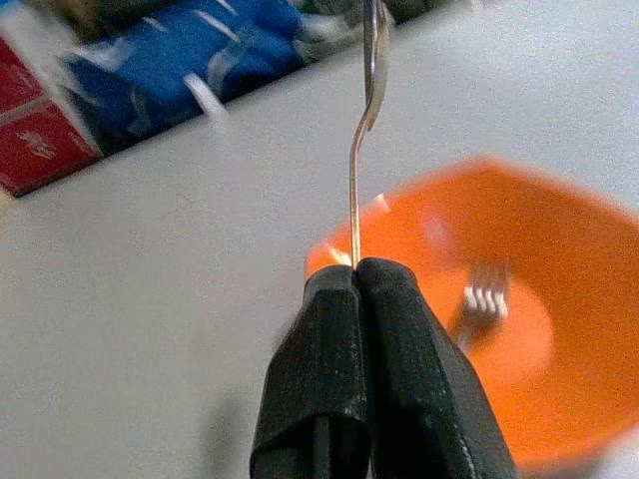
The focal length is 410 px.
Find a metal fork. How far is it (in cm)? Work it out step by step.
Position in the image: (484, 309)
Opposite edges: (463, 304), (507, 311)
Apparent size = √((507 − 463)² + (311 − 304)²) = 45 px
True size ≈ 2.6 cm
Distance from the camera = focal length × true size / apparent size = 410 × 2.6 / 45 = 23.7 cm
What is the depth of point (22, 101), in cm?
55.8
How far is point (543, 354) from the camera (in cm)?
22.1
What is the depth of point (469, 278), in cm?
26.8
